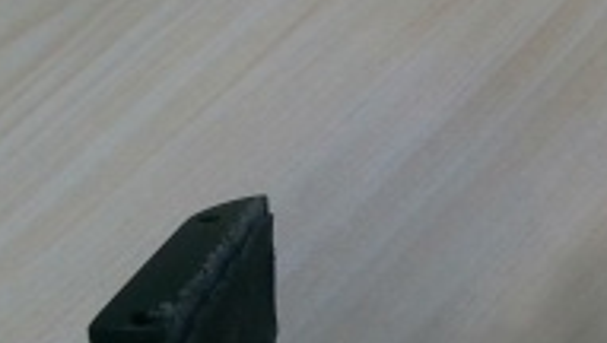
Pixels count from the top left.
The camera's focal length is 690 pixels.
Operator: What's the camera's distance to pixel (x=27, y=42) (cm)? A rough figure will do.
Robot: 19
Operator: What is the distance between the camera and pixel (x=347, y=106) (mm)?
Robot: 162
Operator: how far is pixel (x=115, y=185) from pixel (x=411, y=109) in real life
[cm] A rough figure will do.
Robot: 7
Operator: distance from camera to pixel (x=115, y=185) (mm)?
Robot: 164
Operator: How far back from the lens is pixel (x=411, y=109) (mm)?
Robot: 158
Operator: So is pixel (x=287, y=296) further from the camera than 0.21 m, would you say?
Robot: No
